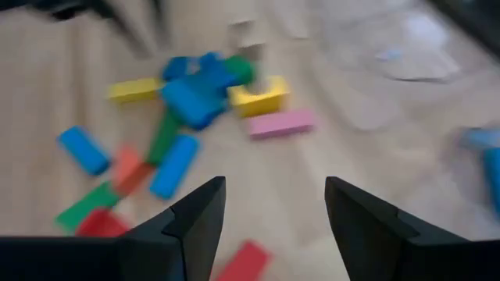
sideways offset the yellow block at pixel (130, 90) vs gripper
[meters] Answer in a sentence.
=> In the left-right direction, the yellow block at pixel (130, 90) is displaced from the claw by 0.173 m to the left.
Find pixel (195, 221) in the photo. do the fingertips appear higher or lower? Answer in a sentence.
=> The fingertips are higher in the photo.
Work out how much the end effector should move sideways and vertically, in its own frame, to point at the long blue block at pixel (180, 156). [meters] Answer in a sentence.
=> Aligning the claw with the long blue block at pixel (180, 156) in gripper coordinates takes 0.094 m to the left and 0.063 m down.
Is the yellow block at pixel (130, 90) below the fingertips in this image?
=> No.
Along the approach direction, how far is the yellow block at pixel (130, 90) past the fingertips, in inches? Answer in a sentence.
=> Along the tool axis, the yellow block at pixel (130, 90) sits beyond the tool tip by 9.5 in.
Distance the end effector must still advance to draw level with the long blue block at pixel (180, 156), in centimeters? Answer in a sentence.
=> Along the gripper's pointing direction, the long blue block at pixel (180, 156) lies ahead of the fingertips by 17.1 cm.
